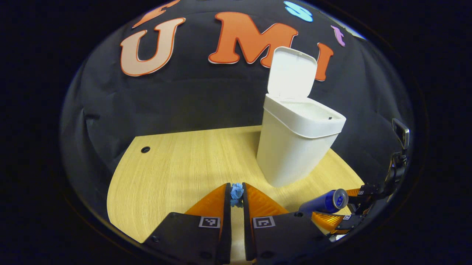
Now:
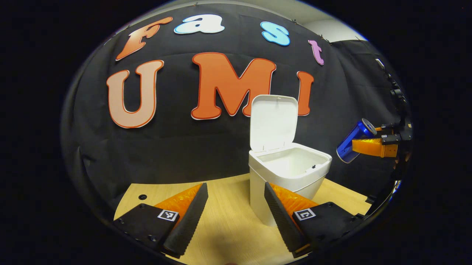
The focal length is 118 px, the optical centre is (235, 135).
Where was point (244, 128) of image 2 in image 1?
[260, 79]
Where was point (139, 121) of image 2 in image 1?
[152, 67]
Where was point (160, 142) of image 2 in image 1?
[172, 87]
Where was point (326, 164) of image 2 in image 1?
[341, 121]
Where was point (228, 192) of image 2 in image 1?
[235, 143]
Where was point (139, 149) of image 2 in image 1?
[149, 96]
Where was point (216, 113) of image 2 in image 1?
[234, 59]
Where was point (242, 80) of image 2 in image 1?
[264, 36]
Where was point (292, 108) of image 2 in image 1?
[311, 66]
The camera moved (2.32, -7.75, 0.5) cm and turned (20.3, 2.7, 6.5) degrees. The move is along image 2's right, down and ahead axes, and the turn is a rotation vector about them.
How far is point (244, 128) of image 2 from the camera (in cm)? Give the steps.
In image 1: (260, 79)
Lens distortion: too large to triangulate
Depth ≈ 54.3 cm
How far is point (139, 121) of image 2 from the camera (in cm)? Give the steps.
In image 1: (152, 67)
Lens distortion: too large to triangulate
Depth ≈ 35.1 cm
